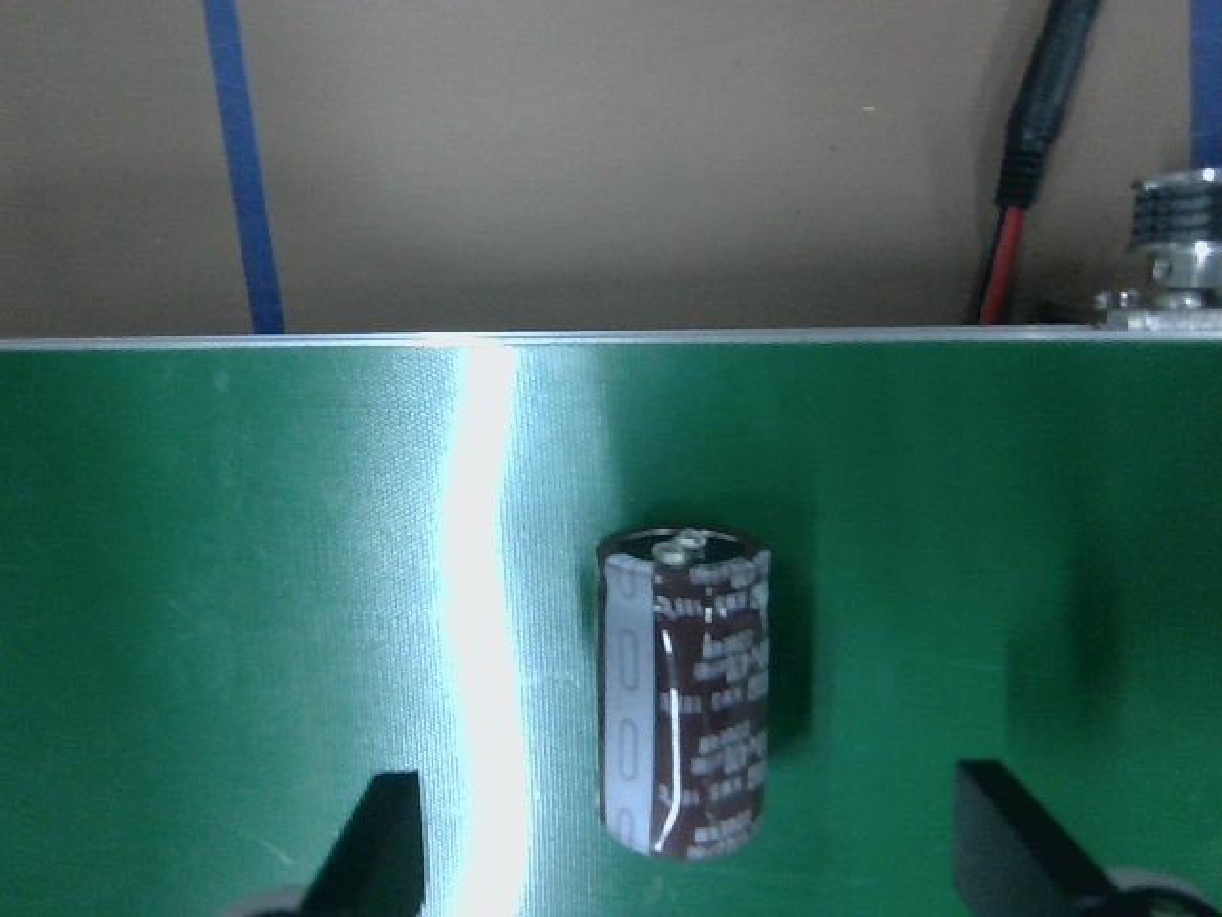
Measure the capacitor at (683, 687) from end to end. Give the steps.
True span: about 5.7 cm
Edges: (683, 528), (683, 858)
Span in pixels = 858 - 528 = 330 px
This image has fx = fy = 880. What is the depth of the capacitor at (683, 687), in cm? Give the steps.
Distance = focal length * true span / span in pixels = 880 * 5.7 / 330 = 15.2 cm
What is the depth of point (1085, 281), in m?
0.203
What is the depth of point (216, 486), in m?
0.189
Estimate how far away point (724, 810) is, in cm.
15.3
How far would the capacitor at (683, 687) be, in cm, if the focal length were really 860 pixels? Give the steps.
Distance = focal length * true span / span in pixels = 860 * 5.7 / 330 = 14.9 cm
